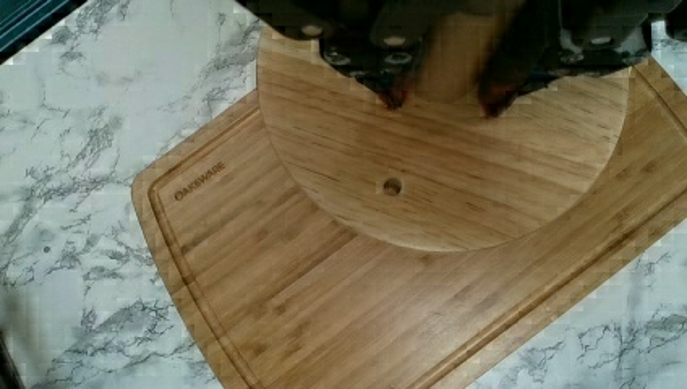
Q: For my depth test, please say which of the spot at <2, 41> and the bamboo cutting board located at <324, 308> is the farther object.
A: spot at <2, 41>
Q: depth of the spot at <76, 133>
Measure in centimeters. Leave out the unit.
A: 47.5
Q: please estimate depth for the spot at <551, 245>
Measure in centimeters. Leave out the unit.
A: 37.7
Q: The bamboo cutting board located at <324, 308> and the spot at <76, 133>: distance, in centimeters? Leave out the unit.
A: 29.3
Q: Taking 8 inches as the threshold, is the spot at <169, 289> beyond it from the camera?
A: yes
